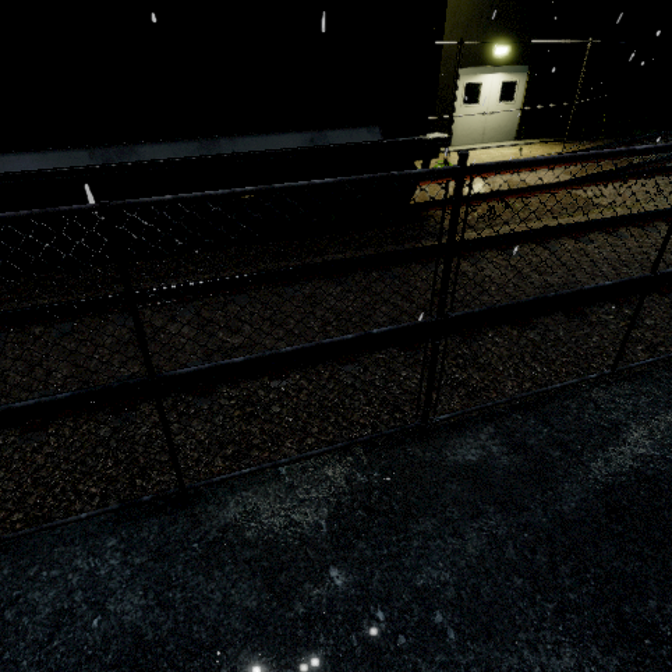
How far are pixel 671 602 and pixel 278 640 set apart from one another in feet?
8.15

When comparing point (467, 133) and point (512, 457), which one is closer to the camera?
point (512, 457)

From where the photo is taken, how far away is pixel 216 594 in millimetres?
2617

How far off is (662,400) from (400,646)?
11.2ft

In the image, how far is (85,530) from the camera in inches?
117

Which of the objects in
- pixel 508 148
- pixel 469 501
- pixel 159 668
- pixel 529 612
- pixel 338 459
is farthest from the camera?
pixel 508 148

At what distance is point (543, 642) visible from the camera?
2598 mm

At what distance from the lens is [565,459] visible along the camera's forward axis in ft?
12.0

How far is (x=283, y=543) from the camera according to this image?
9.61 feet

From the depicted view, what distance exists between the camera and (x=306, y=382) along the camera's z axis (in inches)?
167

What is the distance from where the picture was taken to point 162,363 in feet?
15.0

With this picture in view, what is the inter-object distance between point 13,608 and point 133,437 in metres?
1.39

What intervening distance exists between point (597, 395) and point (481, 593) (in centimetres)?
249

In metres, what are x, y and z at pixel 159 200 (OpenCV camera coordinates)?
(-0.89, -0.67, 2.24)

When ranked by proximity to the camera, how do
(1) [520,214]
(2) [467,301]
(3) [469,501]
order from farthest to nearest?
1. (1) [520,214]
2. (2) [467,301]
3. (3) [469,501]

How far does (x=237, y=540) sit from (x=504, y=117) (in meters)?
19.1

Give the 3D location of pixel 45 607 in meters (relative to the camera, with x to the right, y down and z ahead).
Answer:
(-1.79, 1.68, 2.54)

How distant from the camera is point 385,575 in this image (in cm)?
275

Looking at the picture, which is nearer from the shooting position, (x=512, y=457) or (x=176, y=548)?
(x=176, y=548)

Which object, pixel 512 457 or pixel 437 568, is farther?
pixel 512 457

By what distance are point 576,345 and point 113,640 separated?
490 centimetres

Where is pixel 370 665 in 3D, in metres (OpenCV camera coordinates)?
(0.19, 1.86, 2.40)

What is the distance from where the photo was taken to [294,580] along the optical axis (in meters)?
2.70
